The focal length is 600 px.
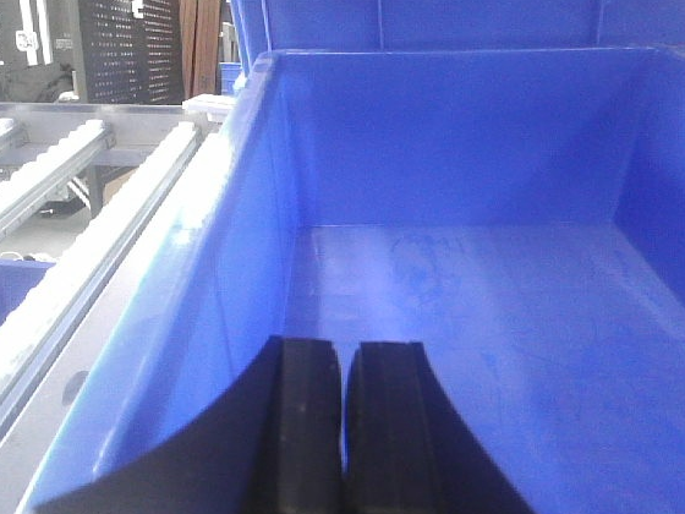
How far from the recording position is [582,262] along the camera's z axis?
1.724ft

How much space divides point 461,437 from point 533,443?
30.1 centimetres

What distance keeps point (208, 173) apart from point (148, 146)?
31.21 inches

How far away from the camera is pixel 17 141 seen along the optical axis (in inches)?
39.47

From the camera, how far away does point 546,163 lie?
0.56 metres

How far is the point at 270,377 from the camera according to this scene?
101mm

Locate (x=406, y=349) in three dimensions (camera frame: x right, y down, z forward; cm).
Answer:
(1.2, 1.7, 11.0)

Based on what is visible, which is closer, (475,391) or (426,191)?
(475,391)

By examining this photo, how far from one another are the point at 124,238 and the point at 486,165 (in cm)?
39.0

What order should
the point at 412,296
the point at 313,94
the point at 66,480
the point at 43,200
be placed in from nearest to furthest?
the point at 66,480
the point at 412,296
the point at 313,94
the point at 43,200

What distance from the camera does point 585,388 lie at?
1.307ft

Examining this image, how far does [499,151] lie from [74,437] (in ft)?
1.56

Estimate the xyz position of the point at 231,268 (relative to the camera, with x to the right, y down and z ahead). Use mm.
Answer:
(-51, 5, 275)

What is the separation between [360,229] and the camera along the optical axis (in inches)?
22.80

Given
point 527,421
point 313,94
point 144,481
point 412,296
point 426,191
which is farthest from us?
point 426,191

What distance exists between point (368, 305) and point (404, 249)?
0.09 meters

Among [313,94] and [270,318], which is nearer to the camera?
[270,318]

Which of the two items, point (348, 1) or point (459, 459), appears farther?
point (348, 1)

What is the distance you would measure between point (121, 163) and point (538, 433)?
2.766 feet

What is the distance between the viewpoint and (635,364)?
0.42 metres

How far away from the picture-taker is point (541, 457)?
354 mm

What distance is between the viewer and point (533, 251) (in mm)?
542

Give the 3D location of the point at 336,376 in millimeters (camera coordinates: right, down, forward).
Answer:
(-1, 20, 103)
